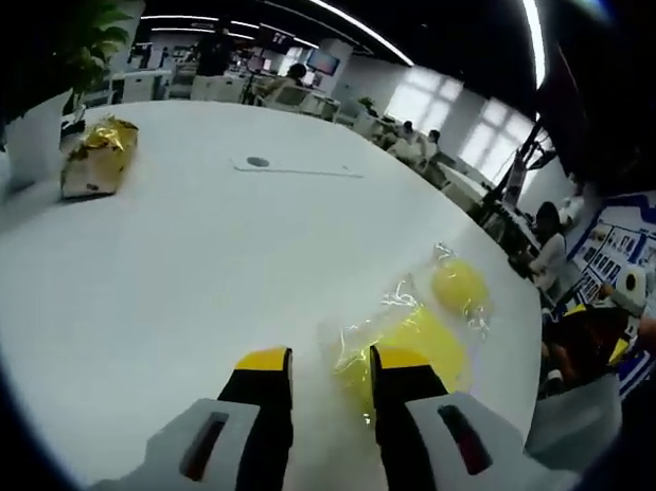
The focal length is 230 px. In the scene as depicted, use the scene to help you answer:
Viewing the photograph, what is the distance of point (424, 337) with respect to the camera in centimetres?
15.0

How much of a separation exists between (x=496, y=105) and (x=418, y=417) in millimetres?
5379

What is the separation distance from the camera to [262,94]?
232.9 centimetres

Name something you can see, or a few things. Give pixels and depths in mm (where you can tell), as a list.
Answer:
- squarer block (412, 340): 145 mm
- rounder block (460, 287): 236 mm
- gold foil packet (100, 160)

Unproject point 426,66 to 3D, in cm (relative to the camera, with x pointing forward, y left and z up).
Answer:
(367.2, -232.4, 428.1)

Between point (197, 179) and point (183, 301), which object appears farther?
point (197, 179)

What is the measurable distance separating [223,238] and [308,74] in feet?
12.499

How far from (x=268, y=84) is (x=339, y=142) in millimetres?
2425

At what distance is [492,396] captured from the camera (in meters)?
0.163

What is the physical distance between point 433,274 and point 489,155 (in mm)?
4732

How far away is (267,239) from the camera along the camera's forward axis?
23.2 centimetres

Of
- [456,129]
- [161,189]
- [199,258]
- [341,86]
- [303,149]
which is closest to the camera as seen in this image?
[199,258]

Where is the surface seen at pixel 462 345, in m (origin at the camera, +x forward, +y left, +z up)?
(0.215, -0.161, -0.121)

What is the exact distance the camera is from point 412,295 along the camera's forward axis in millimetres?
251

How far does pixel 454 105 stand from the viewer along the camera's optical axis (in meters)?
3.595

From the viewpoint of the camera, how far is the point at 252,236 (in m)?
0.226

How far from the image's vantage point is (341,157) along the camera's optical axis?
56.9cm

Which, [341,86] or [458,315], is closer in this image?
[458,315]
